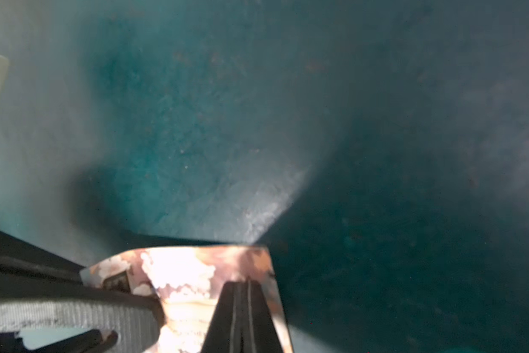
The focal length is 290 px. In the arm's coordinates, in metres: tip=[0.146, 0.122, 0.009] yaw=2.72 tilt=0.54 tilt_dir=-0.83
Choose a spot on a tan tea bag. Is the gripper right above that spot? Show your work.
Tan tea bag: pixel (184, 268)
Spot straight below the gripper: (241, 293)
Offset right in the picture ~ -0.022 m
Offset up in the picture ~ 0.003 m
Picture right, in the arm's axes = (cos(yaw), sin(yaw)) = (cos(2.72), sin(2.72)) = (-0.912, 0.409)
Picture up, in the arm's axes = (-sin(yaw), cos(yaw)) = (-0.409, -0.912)
Move = offset right * picture right + offset up * picture up = -0.022 * (-0.912, 0.409) + 0.003 * (-0.409, -0.912) = (0.019, -0.012) m
Goal = tip + move = (0.146, 0.122) + (0.019, -0.012) = (0.165, 0.110) m
Length of the move = sqrt(0.019**2 + (-0.012)**2) = 0.022 m
Lined up (within 0.02 m)? 0.022 >= 0.02, so no
